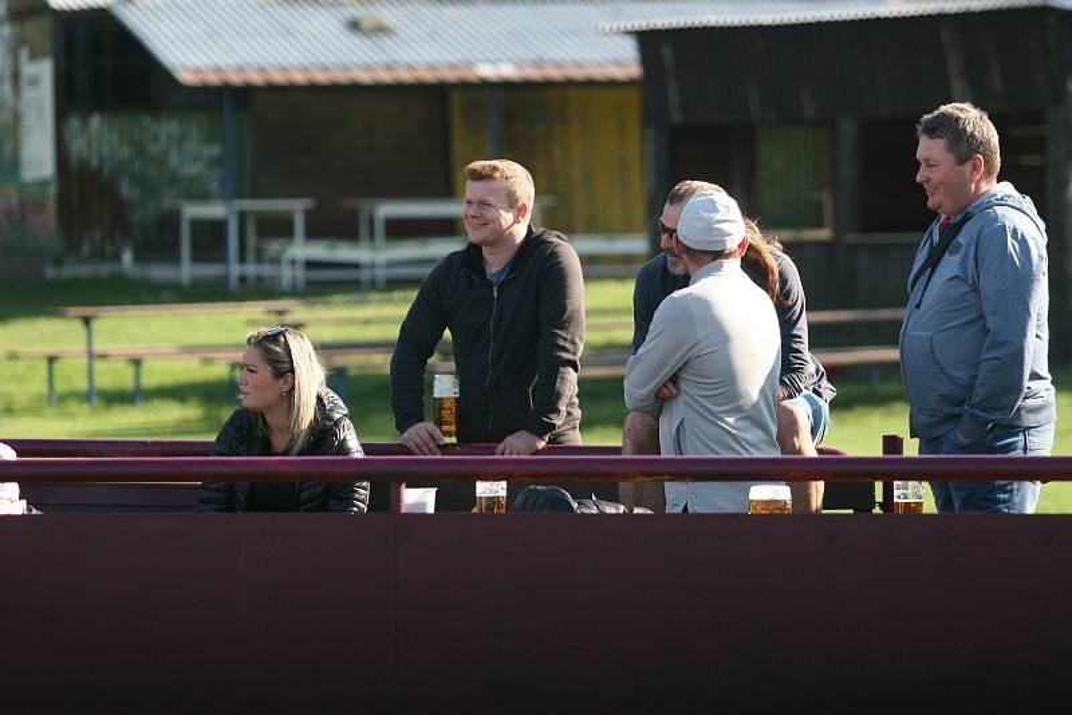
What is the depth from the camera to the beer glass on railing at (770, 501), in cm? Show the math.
Edge pixels: (748, 499), (791, 499)
Physical size parallel to the image plane ≈ 11.6 cm
Size in the image = 791 - 748 = 43 px
Focal length ≈ 4090 px
Depth = focal length * physical size / size in the image = 4090 * 11.6 / 43 = 1103.3 cm
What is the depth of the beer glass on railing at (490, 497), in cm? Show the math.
Edge pixels: (474, 497), (507, 497)
Physical size parallel to the image plane ≈ 9.1 cm
Size in the image = 507 - 474 = 33 px
Depth = focal length * physical size / size in the image = 4090 * 9.1 / 33 = 1127.8 cm
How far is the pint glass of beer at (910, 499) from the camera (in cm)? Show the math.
Edge pixels: (908, 481), (908, 513)
Physical size parallel to the image plane ≈ 9.1 cm
Size in the image = 513 - 481 = 32 px
Depth = focal length * physical size / size in the image = 4090 * 9.1 / 32 = 1163.1 cm
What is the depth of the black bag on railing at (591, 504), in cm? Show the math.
Edge pixels: (510, 509), (651, 511)
Physical size parallel to the image plane ≈ 38.9 cm
Size in the image = sqrt((651 - 510)^2 + (511 - 509)^2) = 141 px
Depth = focal length * physical size / size in the image = 4090 * 38.9 / 141 = 1128.4 cm
